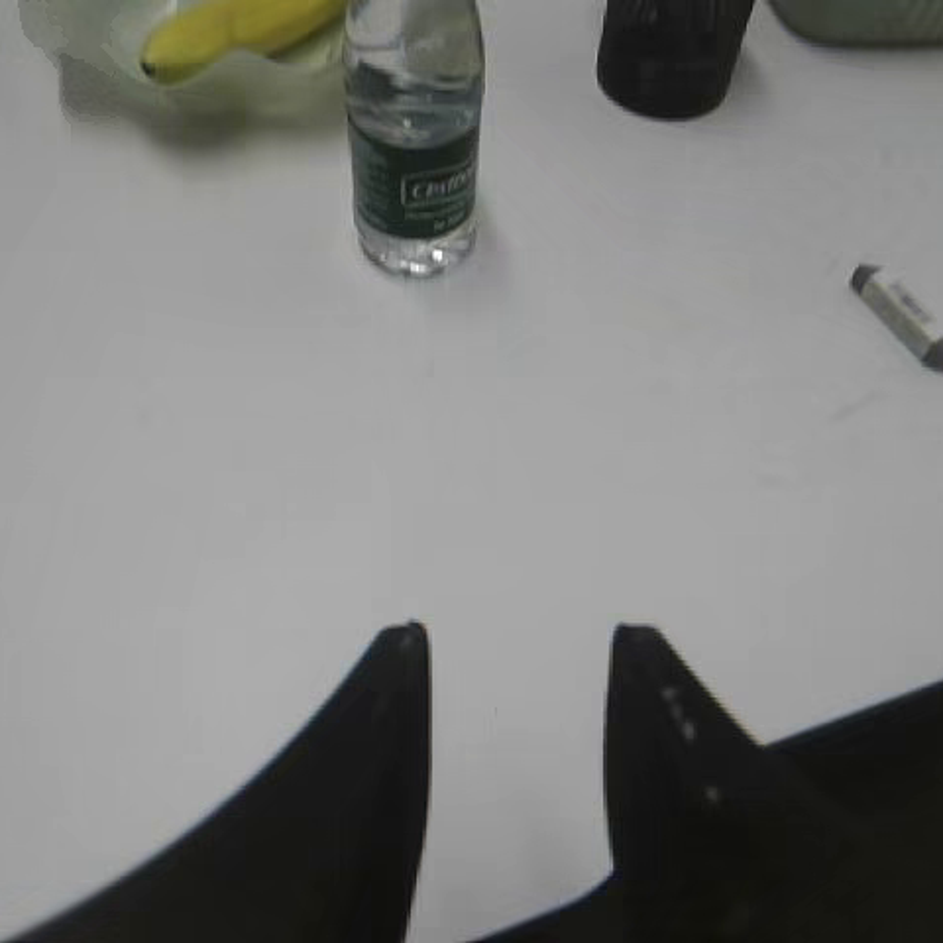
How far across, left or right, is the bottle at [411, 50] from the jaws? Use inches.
left by 1.5 in

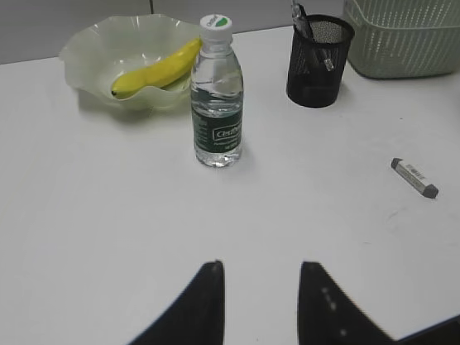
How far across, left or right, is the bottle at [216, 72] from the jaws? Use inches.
left by 1.6 in

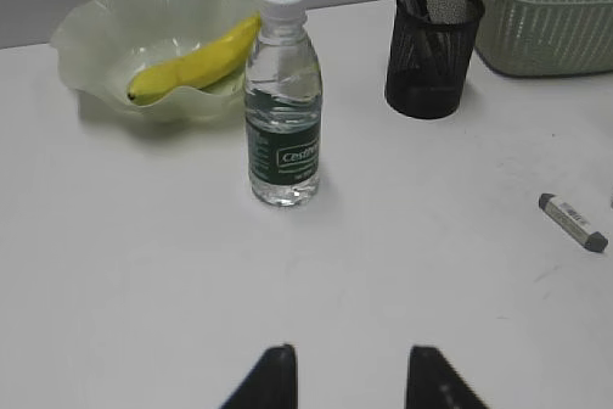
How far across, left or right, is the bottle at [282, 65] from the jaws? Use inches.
left by 1.7 in

